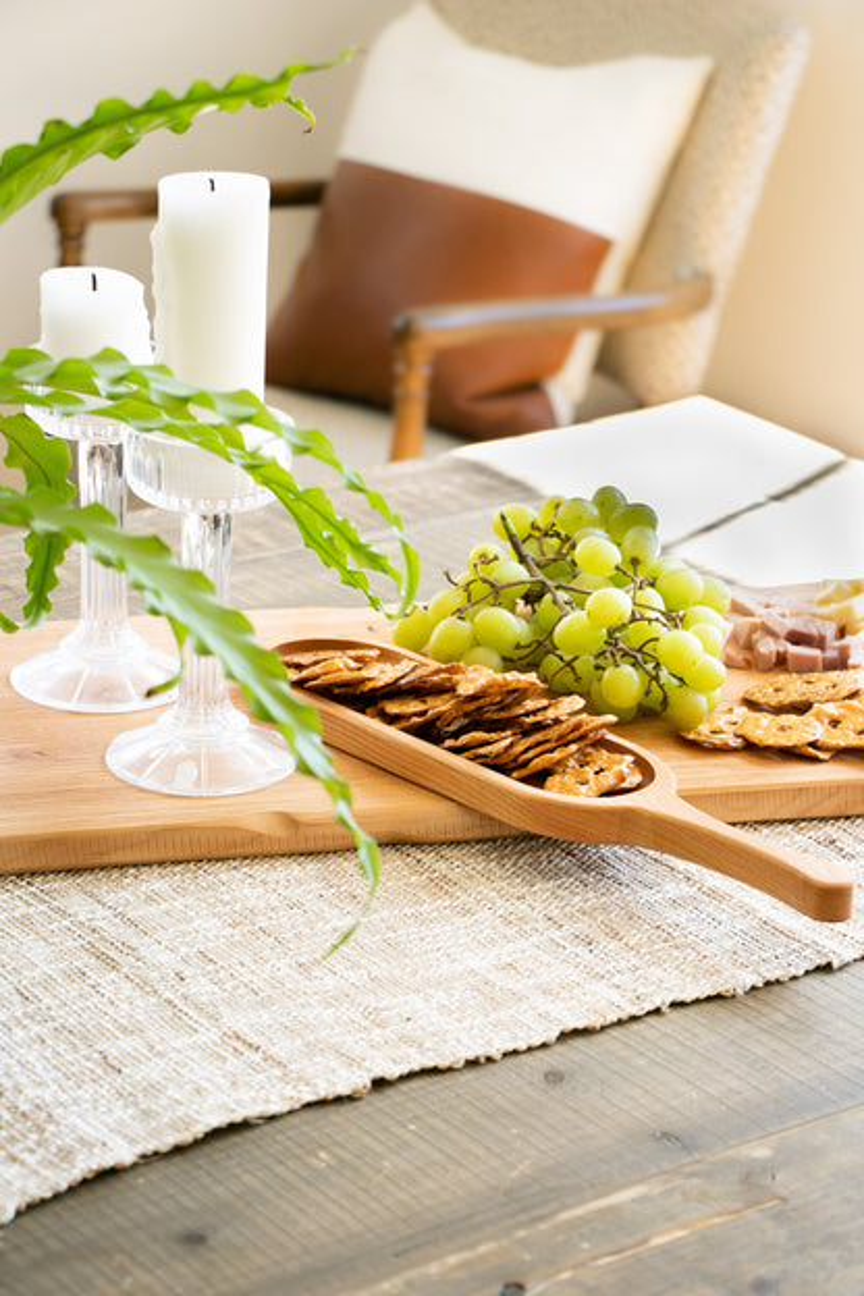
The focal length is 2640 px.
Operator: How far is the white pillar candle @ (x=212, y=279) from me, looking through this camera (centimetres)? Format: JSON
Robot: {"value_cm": 134.9}
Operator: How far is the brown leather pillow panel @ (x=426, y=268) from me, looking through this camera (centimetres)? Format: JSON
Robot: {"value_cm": 315.0}
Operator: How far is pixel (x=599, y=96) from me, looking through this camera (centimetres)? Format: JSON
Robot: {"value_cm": 311.2}
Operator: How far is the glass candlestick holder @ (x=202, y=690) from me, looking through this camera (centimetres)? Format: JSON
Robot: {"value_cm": 144.0}
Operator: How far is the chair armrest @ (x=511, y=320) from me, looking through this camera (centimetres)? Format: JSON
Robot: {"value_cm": 285.5}
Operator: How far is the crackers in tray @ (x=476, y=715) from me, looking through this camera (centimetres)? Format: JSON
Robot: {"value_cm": 144.5}
